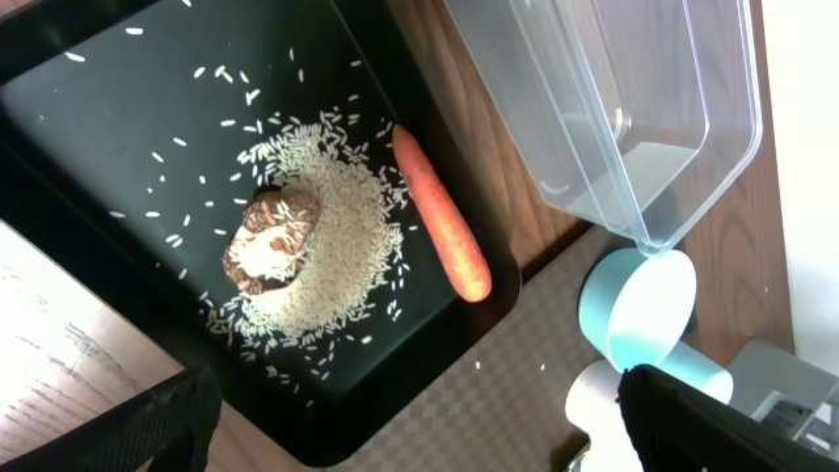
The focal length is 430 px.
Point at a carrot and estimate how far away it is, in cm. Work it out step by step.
Location: (455, 244)
Edge pixels: (400, 126), (480, 299)
Size in the image = sqrt((480 - 400)^2 + (299 - 126)^2) = 191 px
Real size: about 13.2 cm
Depth = focal length * real size / size in the image = 430 * 13.2 / 191 = 29.7 cm
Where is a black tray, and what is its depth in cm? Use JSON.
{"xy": [95, 112], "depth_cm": 19.7}
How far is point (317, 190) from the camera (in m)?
0.254
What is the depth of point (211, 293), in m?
0.244
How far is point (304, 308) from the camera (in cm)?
27.3
